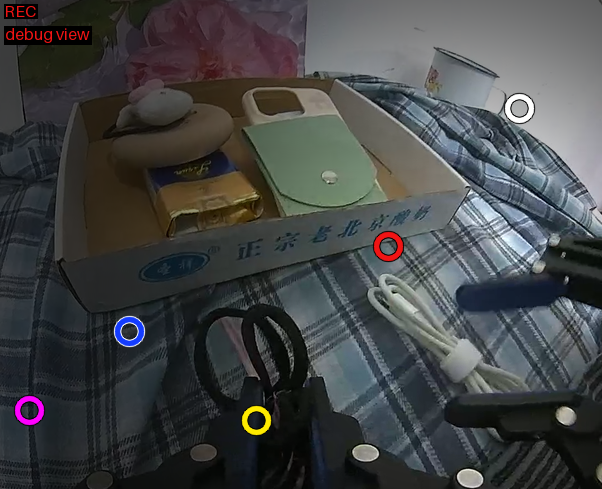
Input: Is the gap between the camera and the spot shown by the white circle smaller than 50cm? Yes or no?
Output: no
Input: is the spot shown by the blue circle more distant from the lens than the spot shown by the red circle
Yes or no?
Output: no
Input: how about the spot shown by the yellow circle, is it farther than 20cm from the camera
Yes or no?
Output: no
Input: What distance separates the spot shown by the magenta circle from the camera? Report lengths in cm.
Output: approximately 10.0cm
